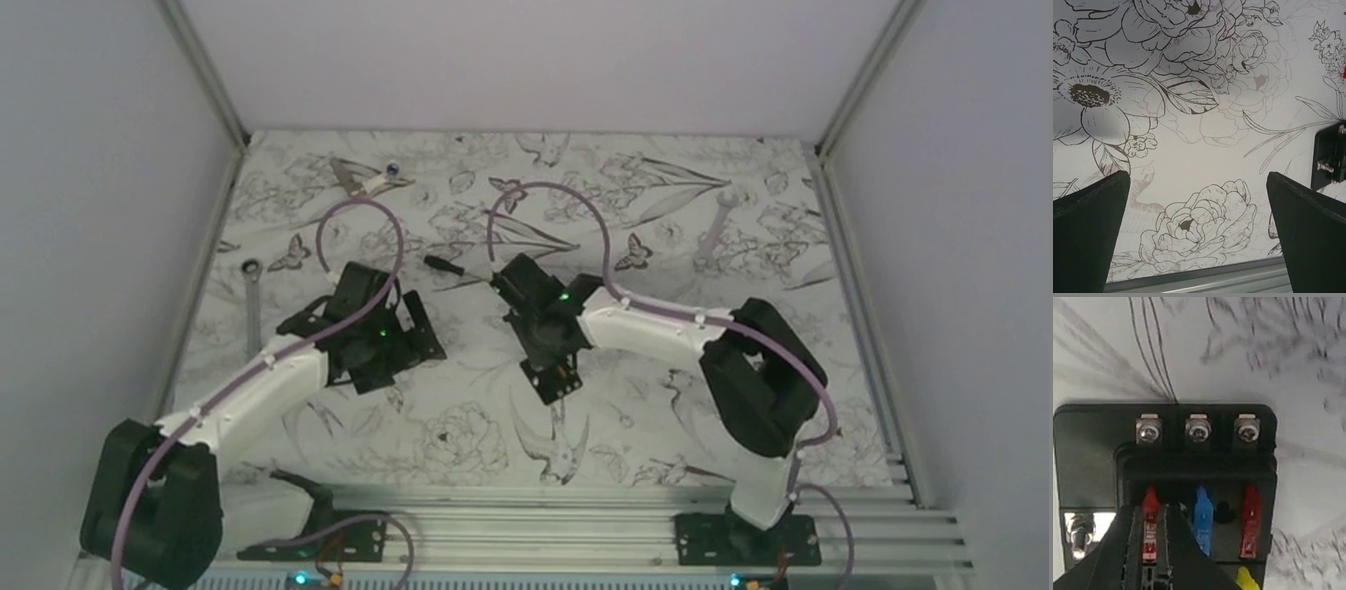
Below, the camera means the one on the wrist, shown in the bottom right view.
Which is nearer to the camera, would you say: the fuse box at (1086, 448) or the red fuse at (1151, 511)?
the red fuse
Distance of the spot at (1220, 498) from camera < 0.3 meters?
yes
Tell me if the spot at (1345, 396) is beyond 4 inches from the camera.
yes
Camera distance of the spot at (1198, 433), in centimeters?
16 centimeters
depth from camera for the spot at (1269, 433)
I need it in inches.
7 inches
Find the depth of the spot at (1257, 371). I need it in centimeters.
16 centimeters
